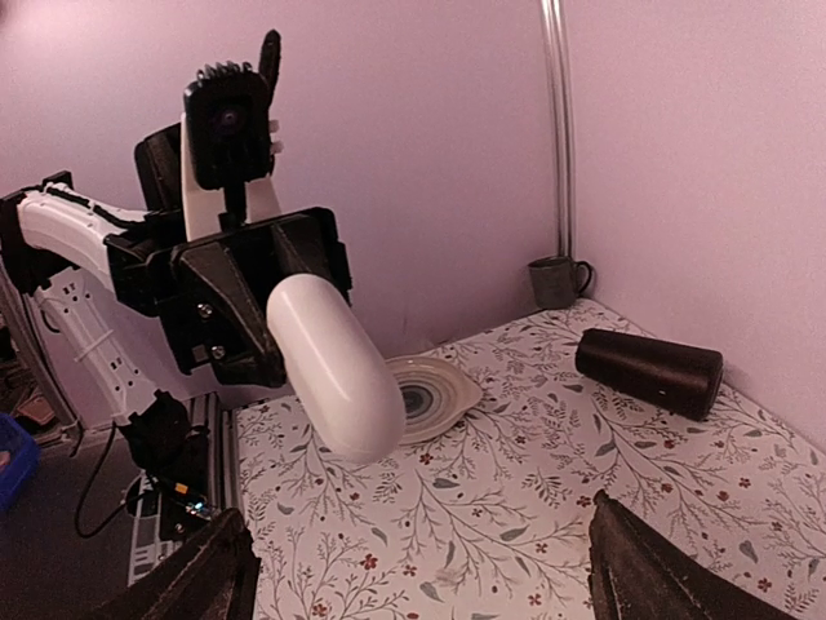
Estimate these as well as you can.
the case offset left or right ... Left by 0.9 inches
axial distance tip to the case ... 1.5 inches
